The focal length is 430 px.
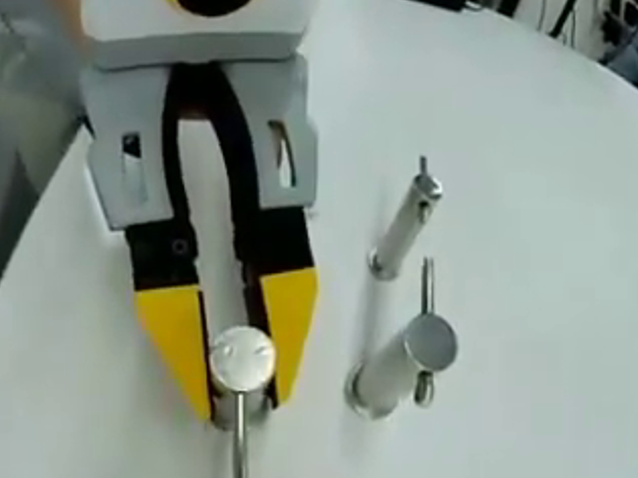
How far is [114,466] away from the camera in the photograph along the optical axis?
141 mm

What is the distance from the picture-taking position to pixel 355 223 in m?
0.23

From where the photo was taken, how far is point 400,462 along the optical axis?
0.17 m

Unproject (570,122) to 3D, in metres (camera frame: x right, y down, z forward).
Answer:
(0.254, -0.124, 0.366)

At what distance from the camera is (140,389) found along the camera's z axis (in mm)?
162

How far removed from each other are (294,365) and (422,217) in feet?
0.26

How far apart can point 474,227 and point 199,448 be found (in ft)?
0.64

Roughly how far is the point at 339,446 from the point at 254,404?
41mm

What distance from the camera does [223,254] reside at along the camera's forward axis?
20.7 cm

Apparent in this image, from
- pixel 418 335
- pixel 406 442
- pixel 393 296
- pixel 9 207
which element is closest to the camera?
pixel 418 335

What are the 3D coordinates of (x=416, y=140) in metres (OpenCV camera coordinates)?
(0.068, -0.068, 0.285)

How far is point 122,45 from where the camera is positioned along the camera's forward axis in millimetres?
109

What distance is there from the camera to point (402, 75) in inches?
13.06

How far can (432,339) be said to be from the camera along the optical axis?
131 millimetres

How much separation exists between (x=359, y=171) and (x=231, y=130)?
0.386ft

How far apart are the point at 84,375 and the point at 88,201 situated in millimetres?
100

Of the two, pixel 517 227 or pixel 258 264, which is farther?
pixel 517 227

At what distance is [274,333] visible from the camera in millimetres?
138

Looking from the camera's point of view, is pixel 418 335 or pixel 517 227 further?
pixel 517 227

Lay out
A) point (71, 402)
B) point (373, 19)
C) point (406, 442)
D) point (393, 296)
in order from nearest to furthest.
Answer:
1. point (71, 402)
2. point (406, 442)
3. point (393, 296)
4. point (373, 19)

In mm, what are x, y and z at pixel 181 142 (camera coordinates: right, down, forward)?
(-80, -60, 247)

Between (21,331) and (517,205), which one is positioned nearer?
(21,331)

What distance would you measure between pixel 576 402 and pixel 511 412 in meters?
0.05
